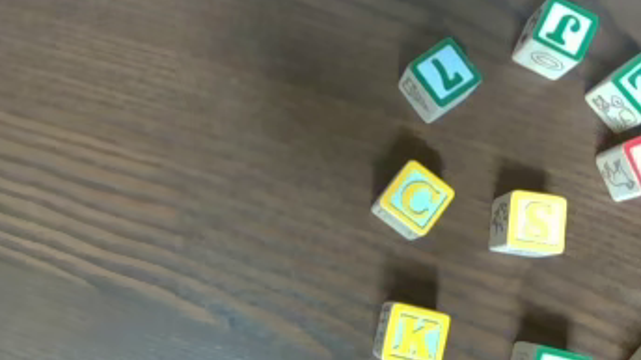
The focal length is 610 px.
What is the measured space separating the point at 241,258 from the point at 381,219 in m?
0.081

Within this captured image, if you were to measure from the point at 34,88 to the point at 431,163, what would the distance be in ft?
0.763

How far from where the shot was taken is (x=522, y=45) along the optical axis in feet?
1.160

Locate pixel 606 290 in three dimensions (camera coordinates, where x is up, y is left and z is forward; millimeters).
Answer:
(-62, -161, 344)

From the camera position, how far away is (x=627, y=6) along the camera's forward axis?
0.378m

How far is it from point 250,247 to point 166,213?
0.051 metres

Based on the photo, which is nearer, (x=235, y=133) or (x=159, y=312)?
(x=159, y=312)

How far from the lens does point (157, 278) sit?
0.329 m

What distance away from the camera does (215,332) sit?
32.6 cm

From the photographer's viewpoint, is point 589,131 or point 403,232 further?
point 589,131

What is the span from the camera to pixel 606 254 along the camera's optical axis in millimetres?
348

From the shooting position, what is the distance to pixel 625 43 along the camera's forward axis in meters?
0.373

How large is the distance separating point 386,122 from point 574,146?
0.111 meters

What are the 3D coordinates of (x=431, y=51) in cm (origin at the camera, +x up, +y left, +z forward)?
(6.9, -5.9, 33.1)

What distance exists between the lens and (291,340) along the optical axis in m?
0.327

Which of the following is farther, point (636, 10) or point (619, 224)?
point (636, 10)

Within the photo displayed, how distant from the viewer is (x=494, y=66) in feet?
1.197

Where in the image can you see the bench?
(36, 152)
